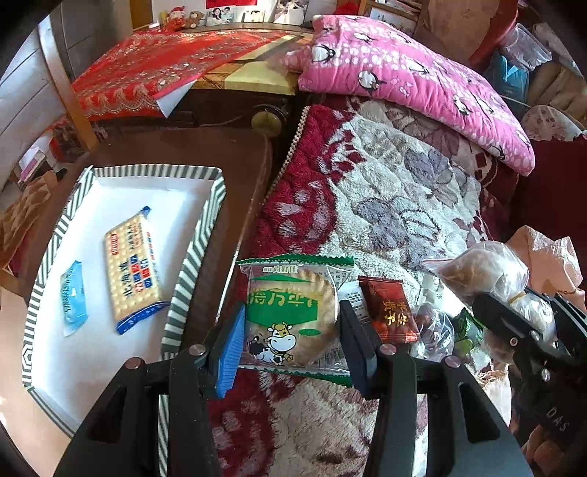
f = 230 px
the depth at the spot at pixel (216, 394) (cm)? 6.4 cm
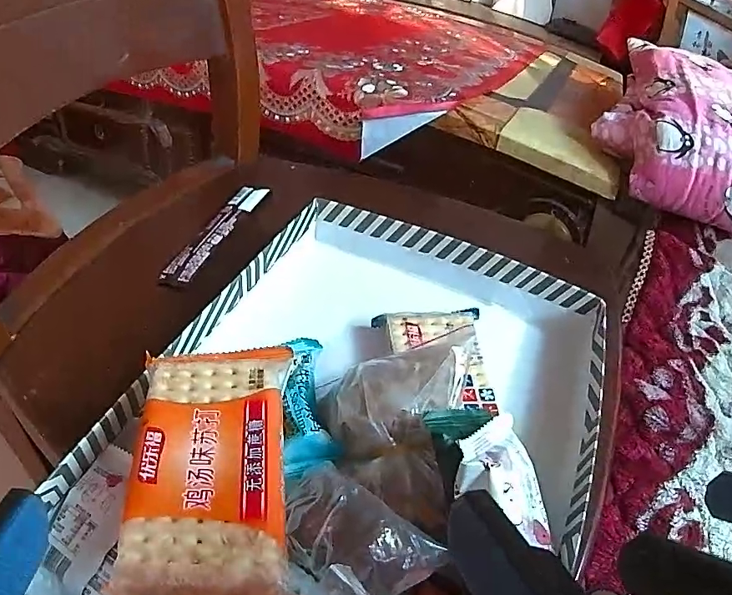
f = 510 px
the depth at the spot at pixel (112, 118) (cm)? 95.4 cm
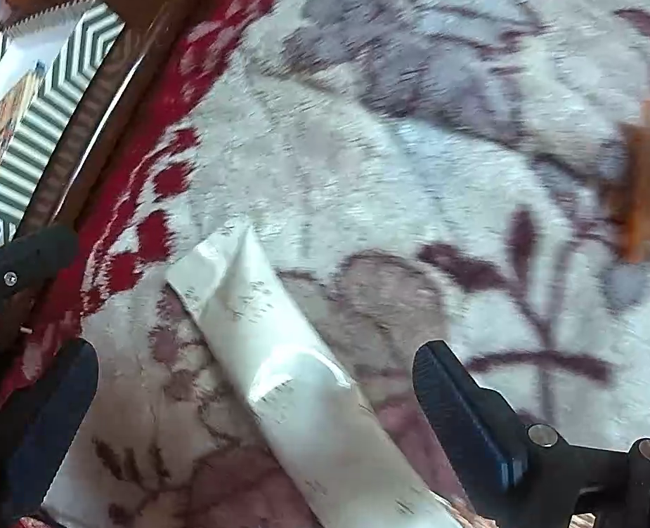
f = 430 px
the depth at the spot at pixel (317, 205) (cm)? 18.9 cm
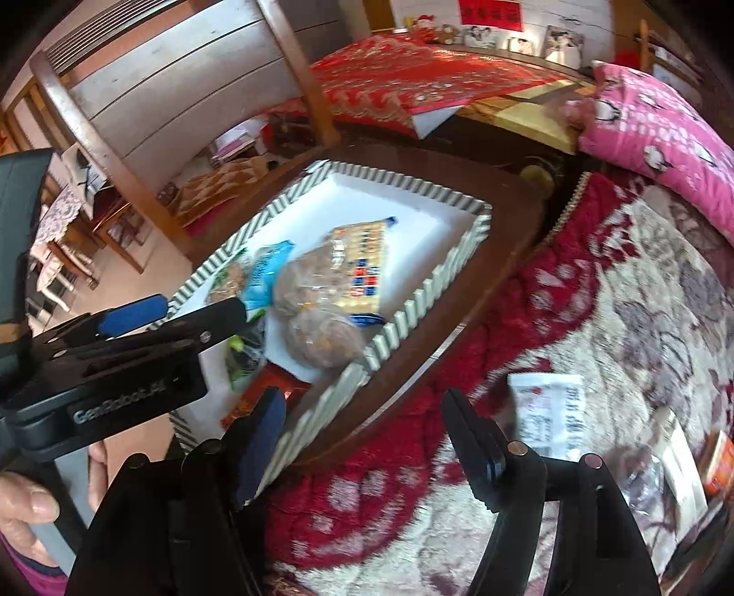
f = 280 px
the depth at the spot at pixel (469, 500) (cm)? 15.6 cm
